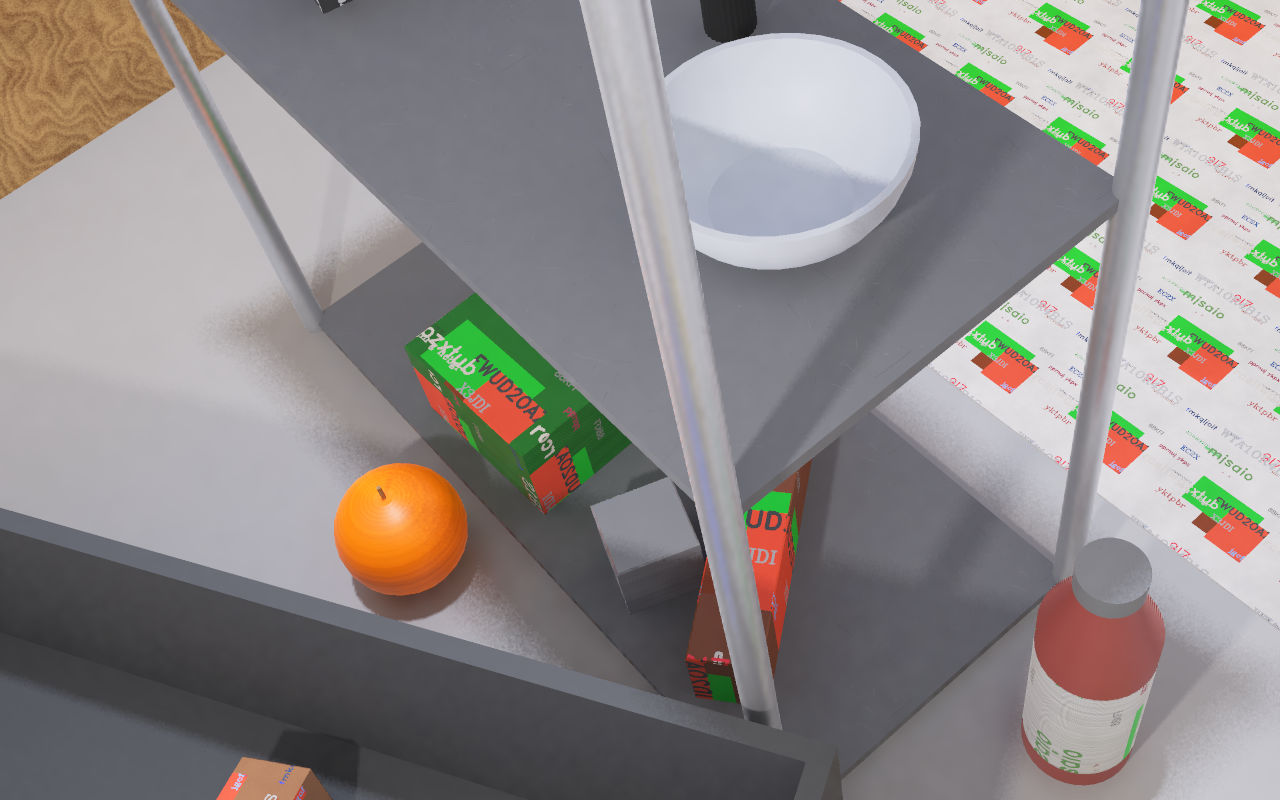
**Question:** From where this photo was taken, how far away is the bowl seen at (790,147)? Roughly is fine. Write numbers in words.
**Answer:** Five hundred seventy-six millimetres.

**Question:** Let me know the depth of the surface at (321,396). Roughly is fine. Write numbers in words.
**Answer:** Nine hundred thirty-three millimetres.

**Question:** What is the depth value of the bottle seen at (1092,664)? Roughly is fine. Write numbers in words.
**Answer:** Six hundred twenty-eight millimetres.

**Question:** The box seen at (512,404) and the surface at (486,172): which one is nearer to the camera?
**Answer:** The surface at (486,172).

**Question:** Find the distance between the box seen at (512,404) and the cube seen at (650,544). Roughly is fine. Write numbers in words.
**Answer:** One hundred twelve millimetres.

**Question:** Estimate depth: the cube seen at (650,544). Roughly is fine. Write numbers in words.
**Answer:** Seven hundred seventy-eight millimetres.

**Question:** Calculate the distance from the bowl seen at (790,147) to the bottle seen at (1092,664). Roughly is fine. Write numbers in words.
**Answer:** Two hundred fifty millimetres.

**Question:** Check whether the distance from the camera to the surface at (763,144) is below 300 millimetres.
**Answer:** No.

